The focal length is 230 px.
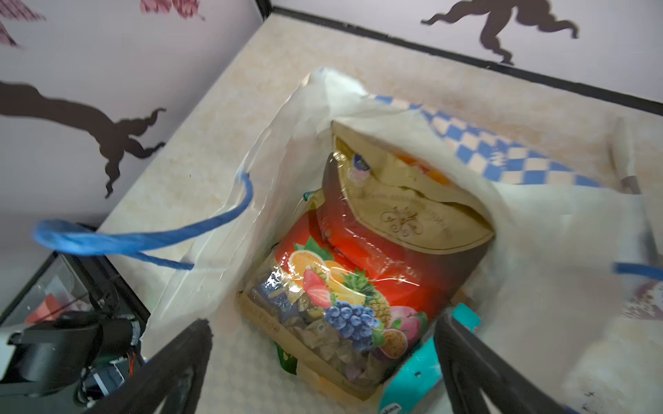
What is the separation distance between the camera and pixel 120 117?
1.754 ft

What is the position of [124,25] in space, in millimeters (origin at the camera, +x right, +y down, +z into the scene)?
(-402, -325, 473)

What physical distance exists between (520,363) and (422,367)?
73mm

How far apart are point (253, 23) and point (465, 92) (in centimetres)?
61.1

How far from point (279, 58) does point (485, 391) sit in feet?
2.157

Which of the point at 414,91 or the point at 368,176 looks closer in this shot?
the point at 368,176

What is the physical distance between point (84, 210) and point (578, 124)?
1.005 meters

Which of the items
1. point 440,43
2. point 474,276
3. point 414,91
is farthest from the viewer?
point 440,43

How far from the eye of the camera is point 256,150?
18.5 cm

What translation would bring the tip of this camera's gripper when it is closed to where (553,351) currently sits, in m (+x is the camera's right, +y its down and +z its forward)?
(0.130, 0.031, 0.035)

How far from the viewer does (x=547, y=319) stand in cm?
14.2

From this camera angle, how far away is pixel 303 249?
0.794ft

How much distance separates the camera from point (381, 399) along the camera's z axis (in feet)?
0.637

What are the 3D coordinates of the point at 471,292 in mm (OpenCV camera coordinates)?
(150, 91, 233)

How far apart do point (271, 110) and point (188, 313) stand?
1.433 feet

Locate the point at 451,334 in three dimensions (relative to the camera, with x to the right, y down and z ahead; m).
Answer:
(0.047, 0.047, 0.083)

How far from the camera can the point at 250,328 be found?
261 millimetres

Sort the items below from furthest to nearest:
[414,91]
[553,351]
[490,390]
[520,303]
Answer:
[414,91] → [520,303] → [553,351] → [490,390]

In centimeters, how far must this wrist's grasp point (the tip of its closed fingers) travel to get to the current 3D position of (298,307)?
17.3

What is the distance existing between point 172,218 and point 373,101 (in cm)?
49.2

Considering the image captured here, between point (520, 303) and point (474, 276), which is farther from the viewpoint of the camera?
point (474, 276)

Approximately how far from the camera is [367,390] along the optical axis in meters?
0.251

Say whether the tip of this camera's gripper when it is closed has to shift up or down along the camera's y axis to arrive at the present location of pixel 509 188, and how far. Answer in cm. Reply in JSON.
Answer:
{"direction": "up", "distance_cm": 5.5}

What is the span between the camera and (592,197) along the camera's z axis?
129 mm

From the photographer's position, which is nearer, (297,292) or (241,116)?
(297,292)

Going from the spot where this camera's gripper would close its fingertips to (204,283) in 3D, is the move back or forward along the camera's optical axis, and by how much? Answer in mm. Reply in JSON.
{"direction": "forward", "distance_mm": 97}

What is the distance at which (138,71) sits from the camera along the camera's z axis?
52.5 cm
